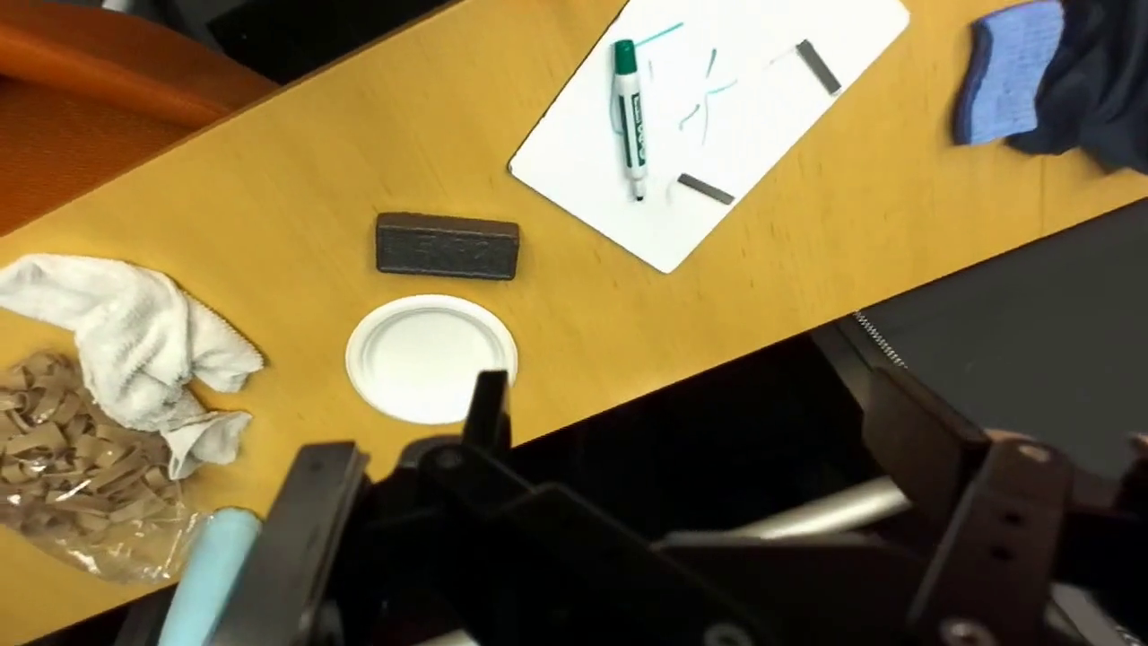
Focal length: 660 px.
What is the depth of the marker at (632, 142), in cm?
55.7
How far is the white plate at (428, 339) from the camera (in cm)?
66.0
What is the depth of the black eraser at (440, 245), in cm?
58.0
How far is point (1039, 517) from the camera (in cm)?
9.1
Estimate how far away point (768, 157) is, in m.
0.591
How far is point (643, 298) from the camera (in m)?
0.668
